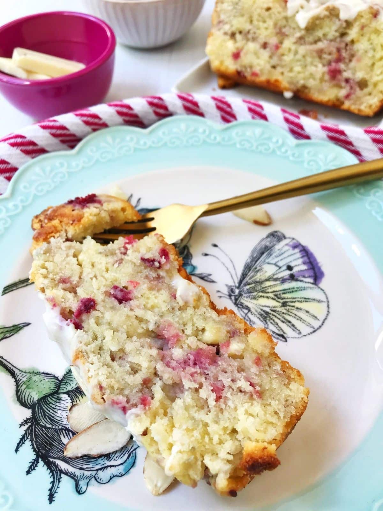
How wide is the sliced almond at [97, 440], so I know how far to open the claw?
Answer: 1.0cm
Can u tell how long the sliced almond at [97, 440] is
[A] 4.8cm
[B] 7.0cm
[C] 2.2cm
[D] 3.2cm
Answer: C
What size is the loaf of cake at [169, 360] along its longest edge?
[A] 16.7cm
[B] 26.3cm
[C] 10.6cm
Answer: C
